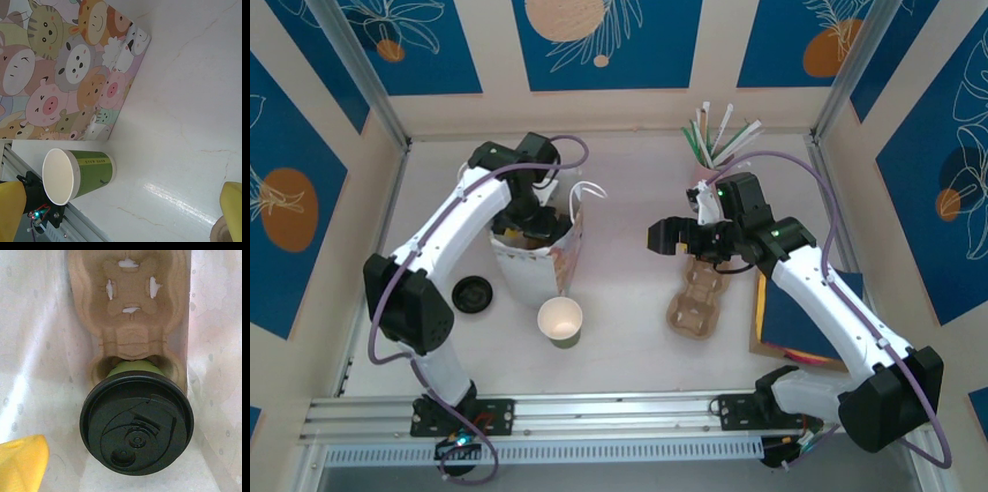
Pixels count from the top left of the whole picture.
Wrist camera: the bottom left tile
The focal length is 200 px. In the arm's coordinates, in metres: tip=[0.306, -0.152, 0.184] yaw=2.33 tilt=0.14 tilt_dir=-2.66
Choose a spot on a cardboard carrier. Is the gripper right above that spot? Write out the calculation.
Cardboard carrier: at (129, 305)
Going straight down, the gripper lands at: (143, 404)
Offset right in the picture ≈ -0.010 m
Offset up in the picture ≈ 0.063 m
Picture right, in the arm's axes = (cos(yaw), sin(yaw)) = (cos(2.33), sin(2.33)) = (-0.688, 0.725)
Picture up, in the arm's axes = (-sin(yaw), cos(yaw)) = (-0.725, -0.688)
Move = offset right × picture right + offset up × picture up = -0.010 × (-0.688, 0.725) + 0.063 × (-0.725, -0.688) = (-0.039, -0.051) m
Target = tip + move = (0.306, -0.152) + (-0.039, -0.051) = (0.267, -0.203) m
Distance to move = √((-0.039)² + (-0.051)²) = 0.064 m
Lined up (within 0.02 m)? 0.064 ≥ 0.02, so no
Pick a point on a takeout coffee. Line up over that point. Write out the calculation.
Takeout coffee: at (137, 424)
Going straight down, the gripper lands at: (143, 404)
Offset right in the picture ≈ -0.004 m
Offset up in the picture ≈ -0.017 m
Picture right, in the arm's axes = (cos(yaw), sin(yaw)) = (cos(2.33), sin(2.33)) = (-0.688, 0.725)
Picture up, in the arm's axes = (-sin(yaw), cos(yaw)) = (-0.725, -0.688)
Move = offset right × picture right + offset up × picture up = -0.004 × (-0.688, 0.725) + (-0.017) × (-0.725, -0.688) = (0.015, 0.009) m
Target = tip + move = (0.306, -0.152) + (0.015, 0.009) = (0.321, -0.143) m
Distance to move = √(0.015² + 0.009²) = 0.017 m
Lined up to begin with (within 0.02 m)? 0.017 < 0.02, so yes
